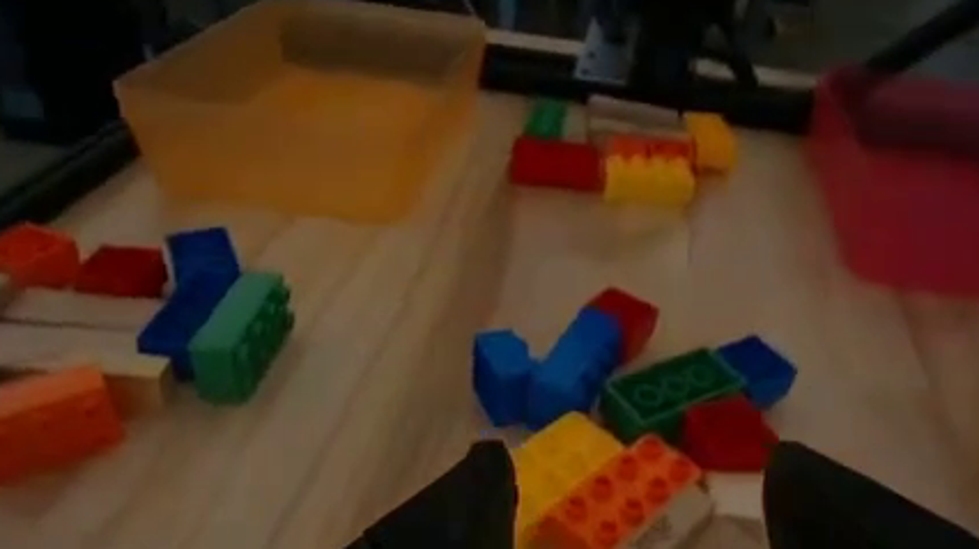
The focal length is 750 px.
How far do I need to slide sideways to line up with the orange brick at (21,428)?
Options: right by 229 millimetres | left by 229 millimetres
left by 229 millimetres
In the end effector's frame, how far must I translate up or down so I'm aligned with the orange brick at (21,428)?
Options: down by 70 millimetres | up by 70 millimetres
down by 70 millimetres
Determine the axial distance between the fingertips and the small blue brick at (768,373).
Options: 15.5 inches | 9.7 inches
9.7 inches
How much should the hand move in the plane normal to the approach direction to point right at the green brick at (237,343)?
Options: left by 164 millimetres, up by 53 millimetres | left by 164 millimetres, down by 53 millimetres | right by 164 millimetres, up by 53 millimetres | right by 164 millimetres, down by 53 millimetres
left by 164 millimetres, down by 53 millimetres
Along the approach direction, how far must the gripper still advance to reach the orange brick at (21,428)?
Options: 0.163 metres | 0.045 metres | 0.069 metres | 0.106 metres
0.163 metres
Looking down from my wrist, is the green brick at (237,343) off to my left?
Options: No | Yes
Yes
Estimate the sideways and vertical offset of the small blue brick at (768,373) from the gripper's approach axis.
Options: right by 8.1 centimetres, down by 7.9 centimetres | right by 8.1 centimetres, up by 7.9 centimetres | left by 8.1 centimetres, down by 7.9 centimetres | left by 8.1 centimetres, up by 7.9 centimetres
right by 8.1 centimetres, down by 7.9 centimetres
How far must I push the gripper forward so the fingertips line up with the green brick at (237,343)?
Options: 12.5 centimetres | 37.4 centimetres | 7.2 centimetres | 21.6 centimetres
21.6 centimetres
